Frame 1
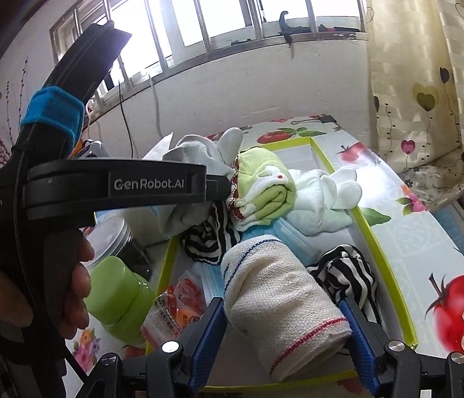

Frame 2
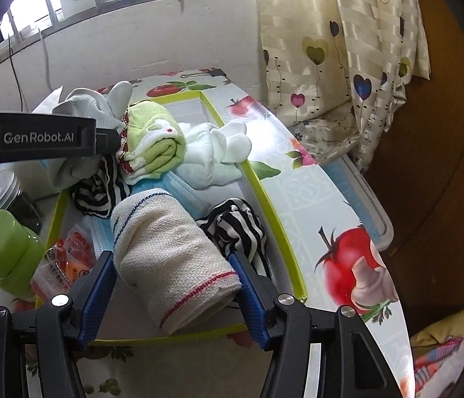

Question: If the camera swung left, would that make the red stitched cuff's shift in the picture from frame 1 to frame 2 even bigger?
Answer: No

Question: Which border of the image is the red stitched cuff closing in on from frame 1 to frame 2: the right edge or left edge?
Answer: Left edge

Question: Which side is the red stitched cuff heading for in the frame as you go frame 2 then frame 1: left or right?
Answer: Right

